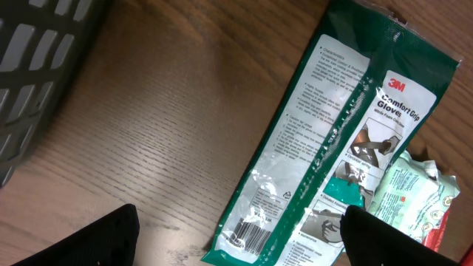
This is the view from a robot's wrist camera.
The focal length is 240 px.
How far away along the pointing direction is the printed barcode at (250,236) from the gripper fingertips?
10.7 centimeters.
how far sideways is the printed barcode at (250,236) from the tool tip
Right: 1.3 centimeters.
